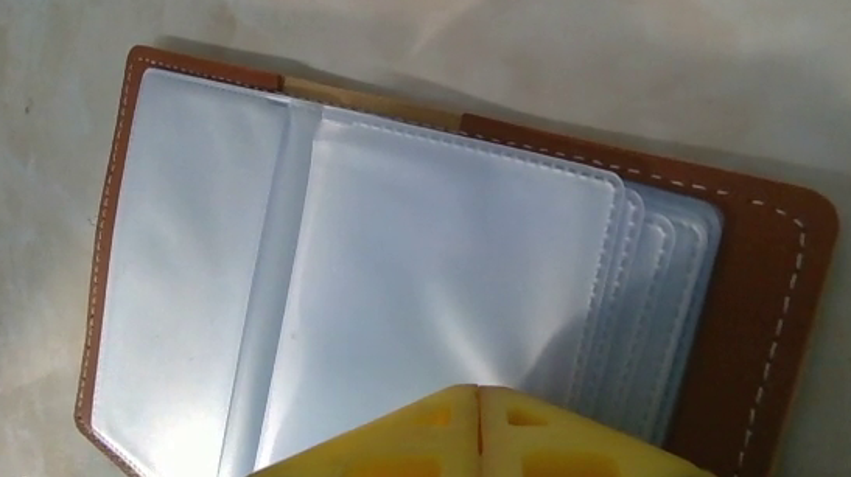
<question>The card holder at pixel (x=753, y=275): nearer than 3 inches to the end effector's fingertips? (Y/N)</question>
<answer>Y.</answer>
